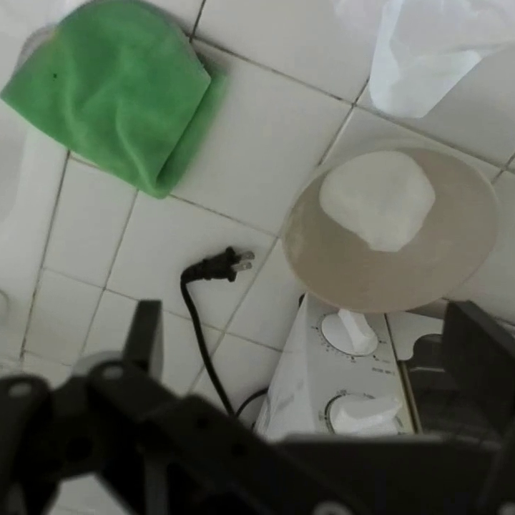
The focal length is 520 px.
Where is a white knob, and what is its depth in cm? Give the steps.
Position in the image: (347, 331)
Edges: (332, 345), (367, 322)
Apparent size = sqrt((367 - 332)^2 + (345 - 322)^2) = 42 px
Actual size ≈ 2.8 cm
Depth = focal length * actual size / apparent size = 520 * 2.8 / 42 = 34.7 cm
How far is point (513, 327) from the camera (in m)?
0.425
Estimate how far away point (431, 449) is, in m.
0.094
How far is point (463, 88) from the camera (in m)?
0.322
